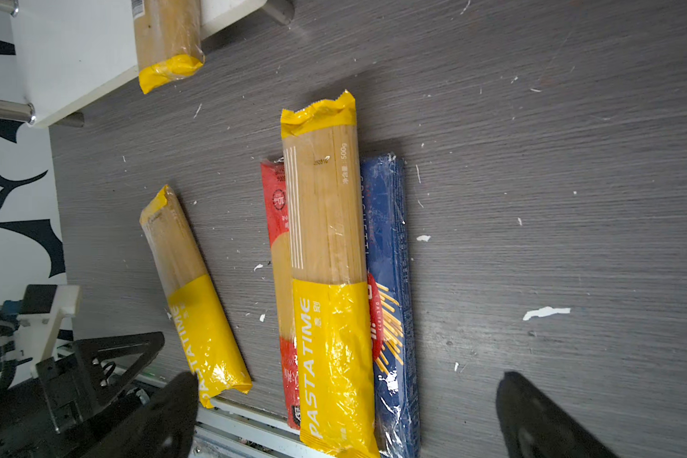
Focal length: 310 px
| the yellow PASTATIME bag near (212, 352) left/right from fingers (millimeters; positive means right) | -195 |
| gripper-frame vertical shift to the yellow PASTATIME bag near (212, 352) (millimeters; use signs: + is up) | -254 |
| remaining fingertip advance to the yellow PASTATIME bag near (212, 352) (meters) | 0.23 |
